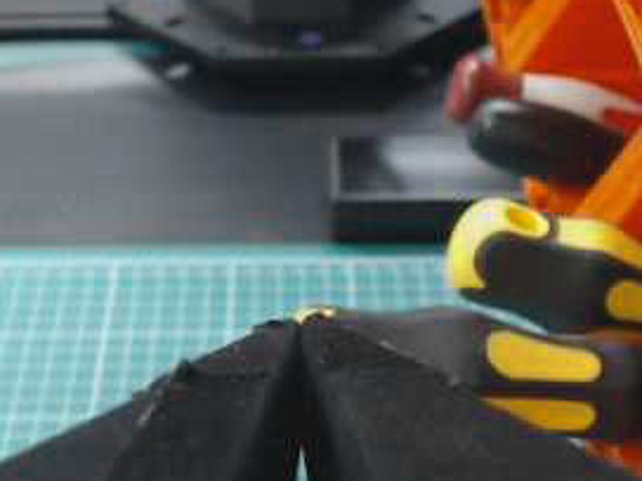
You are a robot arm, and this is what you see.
Depth to point (536,394), please.
Around 30.3 centimeters
From the viewpoint of this shot, is point (201,55) under 30 centimeters away?
No
Point (201,55) and point (3,335): distance?
Around 17.9 centimeters
Point (598,352) and point (536,394): distance?
Around 1.6 centimeters
Distance, point (418,269) to point (109,163)?
Around 14.2 centimeters
Camera distance of point (418,269)?
Around 58.4 centimeters
Quick one: depth of point (3,335)?
Around 54.7 centimeters
